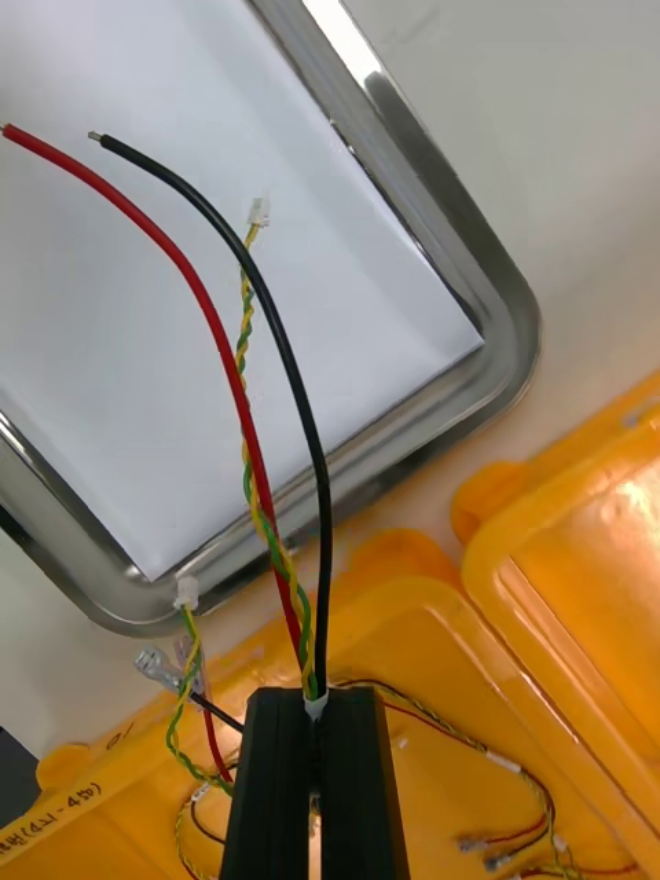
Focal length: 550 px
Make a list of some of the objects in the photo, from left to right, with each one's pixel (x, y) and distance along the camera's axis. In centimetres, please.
metal tray: [377, 124]; 20.8 cm
orange plastic bin: [561, 560]; 28.2 cm

